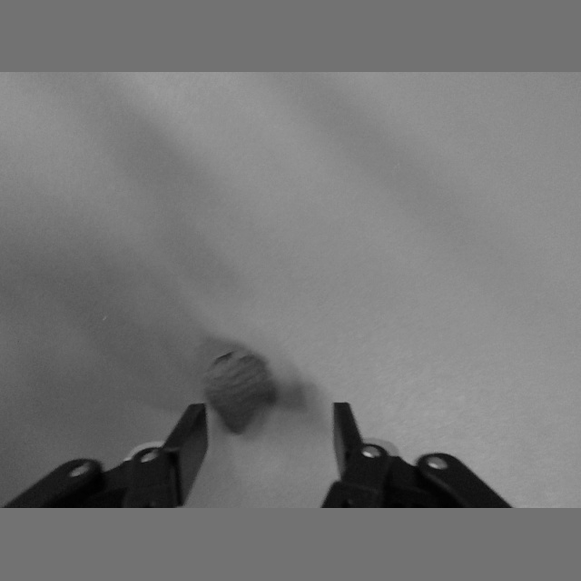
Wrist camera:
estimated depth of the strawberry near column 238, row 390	6.5 inches
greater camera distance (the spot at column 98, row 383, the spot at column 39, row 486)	the spot at column 98, row 383
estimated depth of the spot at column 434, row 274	7.6 inches
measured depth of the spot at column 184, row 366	7.2 inches
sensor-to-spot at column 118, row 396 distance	7.0 inches
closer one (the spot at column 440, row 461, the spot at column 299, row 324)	the spot at column 440, row 461
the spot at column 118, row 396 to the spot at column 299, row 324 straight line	3.9 inches
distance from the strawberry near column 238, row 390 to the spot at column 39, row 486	3.2 inches
